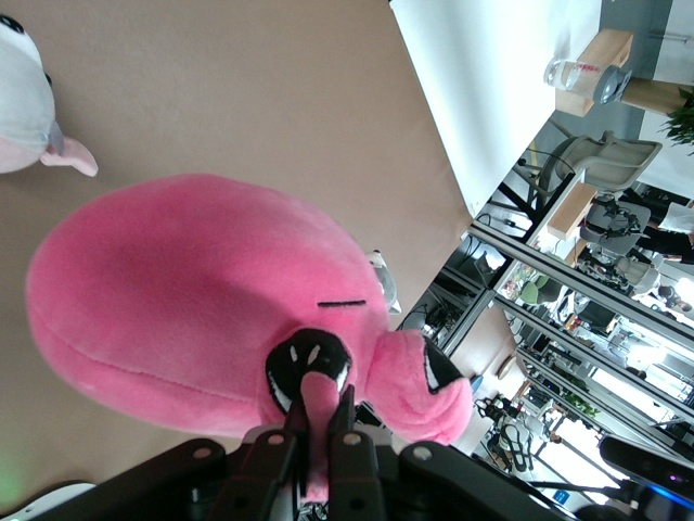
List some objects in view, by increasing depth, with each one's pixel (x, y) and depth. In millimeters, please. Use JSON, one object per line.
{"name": "clear plastic jar", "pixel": [581, 78], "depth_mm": 1035}
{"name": "gray office chair", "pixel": [611, 164], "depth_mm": 1927}

